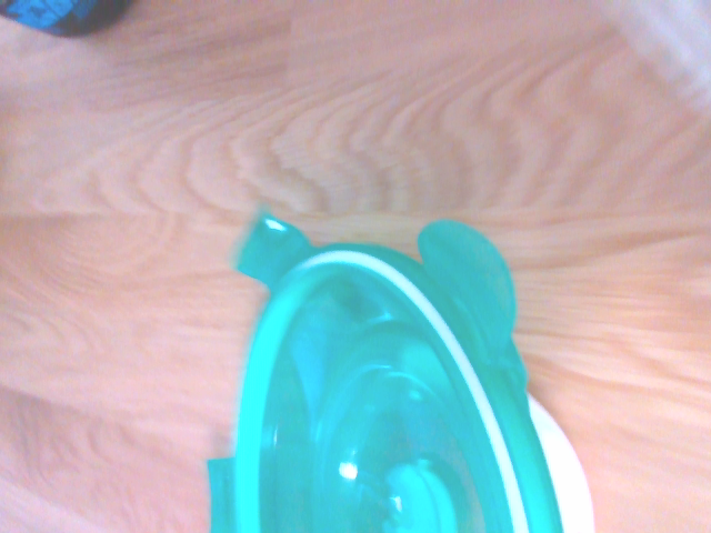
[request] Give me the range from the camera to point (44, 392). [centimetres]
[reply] Approximately 36.6 cm.
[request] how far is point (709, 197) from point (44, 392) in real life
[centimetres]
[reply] Approximately 33.1 cm.
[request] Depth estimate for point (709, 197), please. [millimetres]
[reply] Approximately 193 mm.
